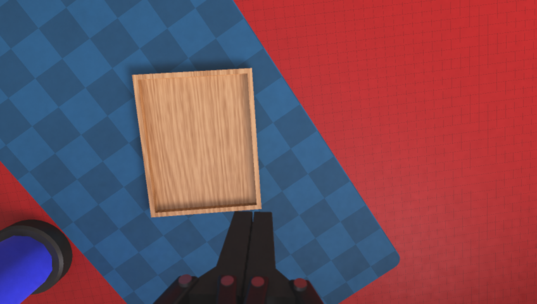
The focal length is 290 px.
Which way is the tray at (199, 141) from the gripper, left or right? Left!
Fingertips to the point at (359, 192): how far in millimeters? I estimate 258mm.
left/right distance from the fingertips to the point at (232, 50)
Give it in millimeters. My estimate is 40mm to the left.
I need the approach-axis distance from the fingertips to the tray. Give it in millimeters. Estimated 203mm.
